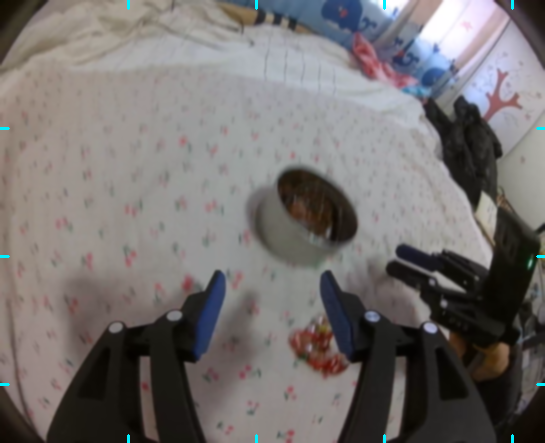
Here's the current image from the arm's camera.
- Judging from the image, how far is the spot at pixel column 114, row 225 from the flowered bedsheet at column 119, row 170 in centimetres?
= 5.8
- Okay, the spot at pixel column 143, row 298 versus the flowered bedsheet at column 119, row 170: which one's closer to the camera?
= spot at pixel column 143, row 298
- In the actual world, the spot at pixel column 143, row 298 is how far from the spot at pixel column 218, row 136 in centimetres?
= 20.4
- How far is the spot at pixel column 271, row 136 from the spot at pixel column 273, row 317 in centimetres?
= 24.3
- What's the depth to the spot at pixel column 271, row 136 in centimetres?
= 29.2
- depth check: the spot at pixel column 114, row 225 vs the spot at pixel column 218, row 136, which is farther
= spot at pixel column 218, row 136
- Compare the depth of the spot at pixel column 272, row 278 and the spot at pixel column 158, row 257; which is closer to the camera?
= spot at pixel column 158, row 257
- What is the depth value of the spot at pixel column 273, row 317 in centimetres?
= 16.8
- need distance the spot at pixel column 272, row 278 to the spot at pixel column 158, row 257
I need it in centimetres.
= 10.2
